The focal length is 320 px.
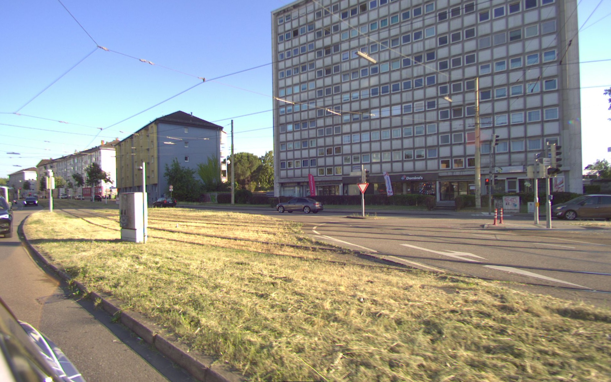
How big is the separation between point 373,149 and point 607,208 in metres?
26.0

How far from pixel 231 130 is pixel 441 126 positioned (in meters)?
27.2

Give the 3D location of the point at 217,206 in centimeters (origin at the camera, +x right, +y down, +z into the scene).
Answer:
(-1319, 248, 5014)

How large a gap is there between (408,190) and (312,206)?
1812 centimetres

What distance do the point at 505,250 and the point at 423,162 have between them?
107 feet

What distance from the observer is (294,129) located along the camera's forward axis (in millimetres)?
51264

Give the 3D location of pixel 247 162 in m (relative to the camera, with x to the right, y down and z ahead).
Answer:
(-11.95, -5.96, 71.06)

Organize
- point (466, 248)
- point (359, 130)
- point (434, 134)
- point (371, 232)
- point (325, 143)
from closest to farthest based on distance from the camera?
point (466, 248) < point (371, 232) < point (434, 134) < point (359, 130) < point (325, 143)

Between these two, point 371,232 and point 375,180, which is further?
point 375,180

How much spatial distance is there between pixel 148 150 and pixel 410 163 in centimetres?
5237

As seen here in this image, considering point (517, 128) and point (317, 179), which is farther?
point (317, 179)

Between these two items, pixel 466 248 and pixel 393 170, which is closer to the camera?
pixel 466 248

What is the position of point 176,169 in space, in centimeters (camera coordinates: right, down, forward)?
(-2158, -346, 5498)

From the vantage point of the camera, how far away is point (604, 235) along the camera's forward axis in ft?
39.8

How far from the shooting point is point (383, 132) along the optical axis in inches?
1677

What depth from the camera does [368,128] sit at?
43719 millimetres

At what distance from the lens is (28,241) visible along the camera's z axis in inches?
447

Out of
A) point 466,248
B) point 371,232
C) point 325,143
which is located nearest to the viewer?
point 466,248

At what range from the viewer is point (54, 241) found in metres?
10.7

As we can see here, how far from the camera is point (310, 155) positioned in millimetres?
49235

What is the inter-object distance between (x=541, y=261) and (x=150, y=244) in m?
11.1

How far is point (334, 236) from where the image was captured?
12.5 m

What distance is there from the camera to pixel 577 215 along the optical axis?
20.5 meters
